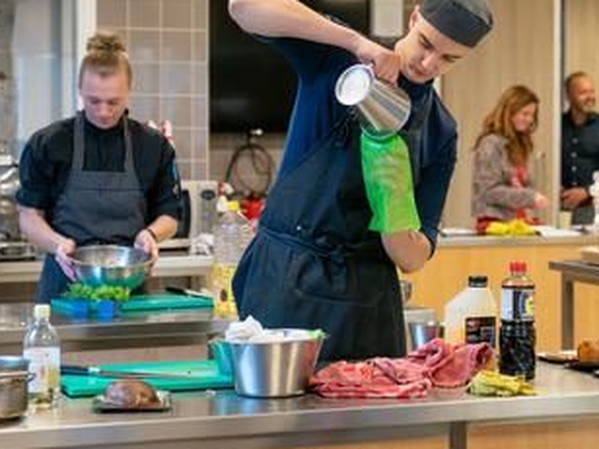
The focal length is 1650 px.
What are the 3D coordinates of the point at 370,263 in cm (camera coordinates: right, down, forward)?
(17, 9, 396)

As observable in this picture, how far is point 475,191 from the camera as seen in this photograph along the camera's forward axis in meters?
9.29

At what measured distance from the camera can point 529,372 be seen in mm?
3795

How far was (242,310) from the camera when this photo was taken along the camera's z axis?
13.4 ft

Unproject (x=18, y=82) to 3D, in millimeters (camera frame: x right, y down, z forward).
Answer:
(-1516, -767, 8957)

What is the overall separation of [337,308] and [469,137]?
8.90 meters

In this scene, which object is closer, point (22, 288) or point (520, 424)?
point (520, 424)

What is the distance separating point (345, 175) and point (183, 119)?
5.04 m

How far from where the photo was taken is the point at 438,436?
3.60m

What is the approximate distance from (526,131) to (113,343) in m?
4.44

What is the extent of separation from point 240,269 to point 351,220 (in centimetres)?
37

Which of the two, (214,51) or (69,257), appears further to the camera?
(214,51)

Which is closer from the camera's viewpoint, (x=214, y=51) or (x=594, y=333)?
(x=594, y=333)

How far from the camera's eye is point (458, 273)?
8.48 m

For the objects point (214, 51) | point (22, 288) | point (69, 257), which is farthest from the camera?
point (214, 51)

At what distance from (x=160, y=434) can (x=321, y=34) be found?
1.00 m

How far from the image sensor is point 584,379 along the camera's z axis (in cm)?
386

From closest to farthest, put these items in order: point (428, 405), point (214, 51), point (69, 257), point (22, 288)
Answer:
point (428, 405) < point (69, 257) < point (22, 288) < point (214, 51)

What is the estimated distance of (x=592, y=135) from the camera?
10557 mm

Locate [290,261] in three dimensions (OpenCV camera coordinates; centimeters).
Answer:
(-2, 9, 393)

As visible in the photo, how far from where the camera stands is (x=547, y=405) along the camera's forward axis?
3624mm

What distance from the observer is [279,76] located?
1193 cm

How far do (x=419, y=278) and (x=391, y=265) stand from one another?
4.50 meters
